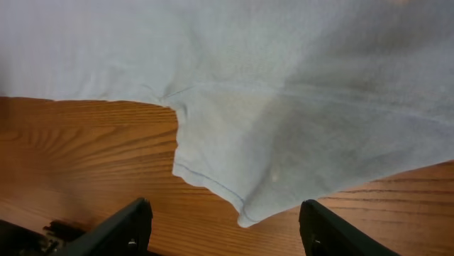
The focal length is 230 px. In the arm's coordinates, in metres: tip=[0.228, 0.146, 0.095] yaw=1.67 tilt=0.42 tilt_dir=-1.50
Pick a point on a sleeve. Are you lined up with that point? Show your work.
Sleeve: pixel (284, 121)
Where the gripper would land: (278, 122)
Offset right in the image: about 0.005 m
Offset up in the image: about 0.001 m
Image right, in the arm's axes = (cos(yaw), sin(yaw)) = (cos(1.67), sin(1.67)) = (-0.099, 0.995)
Image up, in the arm's axes = (-sin(yaw), cos(yaw)) = (-0.995, -0.099)
Move = offset right * image right + offset up * image up = 0.005 * (-0.099, 0.995) + 0.001 * (-0.995, -0.099) = (-0.001, 0.005) m
New position = tip + move = (0.228, 0.146) + (-0.001, 0.005) = (0.227, 0.151) m
Distance to move = sqrt((-0.001)^2 + 0.005^2) = 0.005 m
Lined up (within 0.02 m)? 0.005 < 0.02, so yes
